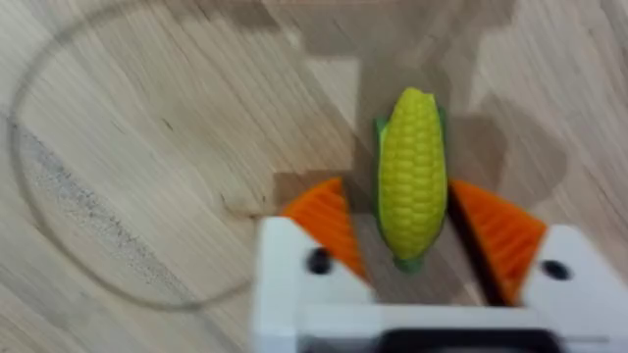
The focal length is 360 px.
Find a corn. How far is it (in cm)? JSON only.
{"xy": [412, 176], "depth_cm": 16.7}
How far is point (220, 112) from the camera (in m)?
0.19
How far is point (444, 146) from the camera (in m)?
0.18
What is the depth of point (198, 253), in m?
0.22
